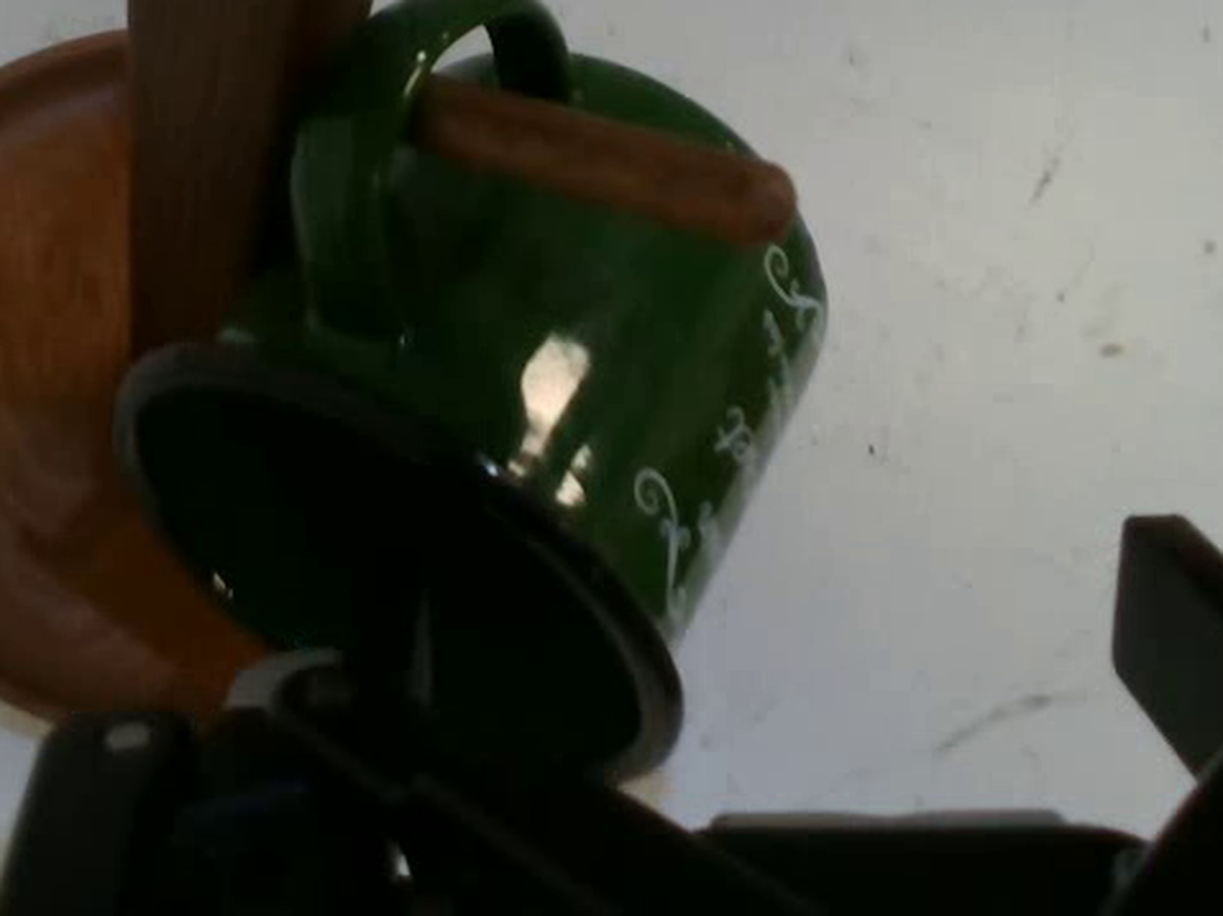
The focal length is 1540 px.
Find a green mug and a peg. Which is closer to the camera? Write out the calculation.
Green mug: pixel (533, 354), depth ≈ 19.3 cm
Peg: pixel (597, 165), depth ≈ 17.0 cm
Comparison: 17.0 < 19.3
Closer: peg
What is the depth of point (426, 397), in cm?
18.7
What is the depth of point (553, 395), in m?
0.192
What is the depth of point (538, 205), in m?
0.202
